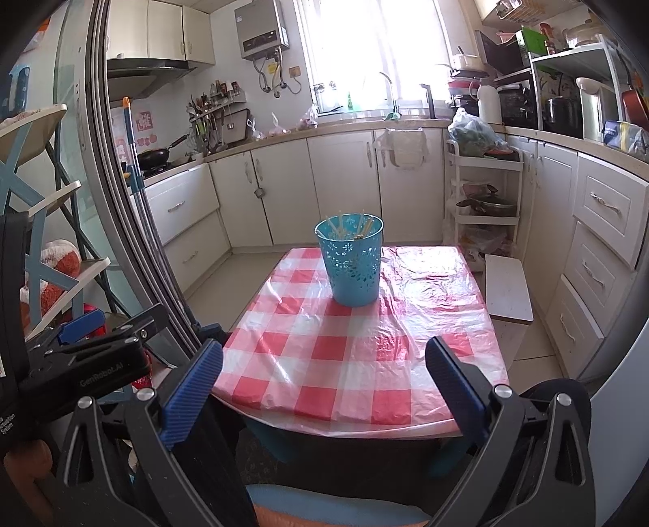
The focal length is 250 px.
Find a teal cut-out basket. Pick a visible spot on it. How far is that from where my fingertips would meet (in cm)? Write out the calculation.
Where the fingertips would meet: at (326, 340), depth ≈ 12.9 cm
Teal cut-out basket: at (352, 262), depth ≈ 44.0 cm
Forward = object depth - fingertip depth = 44.0 - 12.9 = 31.1 cm
Right of the fingertips ≈ 4.9 cm
Down from the fingertips ≈ -5.2 cm
Distance = √(forward² + right² + down²) = √(31.1² + 4.9² + (-5.2)²) = 31.9 cm
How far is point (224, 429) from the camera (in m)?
0.349
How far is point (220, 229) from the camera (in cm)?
166.4
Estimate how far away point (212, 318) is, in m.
1.234
